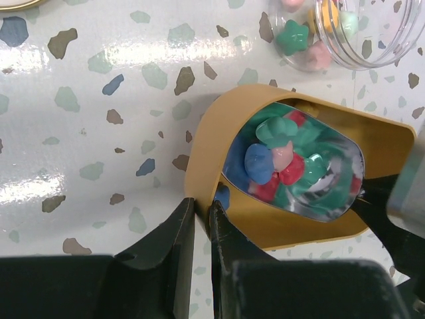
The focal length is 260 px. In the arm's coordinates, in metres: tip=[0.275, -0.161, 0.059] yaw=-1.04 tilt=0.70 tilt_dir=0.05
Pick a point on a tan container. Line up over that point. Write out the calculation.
Tan container: pixel (211, 129)
Spot straight below the gripper: (180, 180)
Gap right in the picture: about 0.006 m
Gap up in the picture: about 0.043 m
Picture right, in the arm's axes = (cos(yaw), sin(yaw)) = (cos(-1.04), sin(-1.04)) = (0.506, -0.862)
Picture up, in the arm's axes = (-sin(yaw), cos(yaw)) = (0.862, 0.506)
Move = gap right * picture right + gap up * picture up = 0.006 * (0.506, -0.862) + 0.043 * (0.862, 0.506) = (0.040, 0.017) m
New position = tip + move = (0.275, -0.161) + (0.040, 0.017) = (0.315, -0.144) m
Length of the move = sqrt(0.040^2 + 0.017^2) = 0.043 m
Lined up to begin with (within 0.02 m)? 0.043 >= 0.02, so no
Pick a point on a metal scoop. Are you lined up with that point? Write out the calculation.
Metal scoop: pixel (332, 195)
Spot straight below the gripper: (180, 180)
Gap right in the picture: about 0.099 m
Gap up in the picture: about -0.008 m
Picture right, in the arm's axes = (cos(yaw), sin(yaw)) = (cos(-1.04), sin(-1.04)) = (0.506, -0.862)
Picture up, in the arm's axes = (-sin(yaw), cos(yaw)) = (0.862, 0.506)
Move = gap right * picture right + gap up * picture up = 0.099 * (0.506, -0.862) + (-0.008) * (0.862, 0.506) = (0.043, -0.089) m
New position = tip + move = (0.275, -0.161) + (0.043, -0.089) = (0.318, -0.250) m
Length of the move = sqrt(0.043^2 + (-0.089)^2) = 0.099 m
Lined up (within 0.02 m)? 0.099 >= 0.02, so no
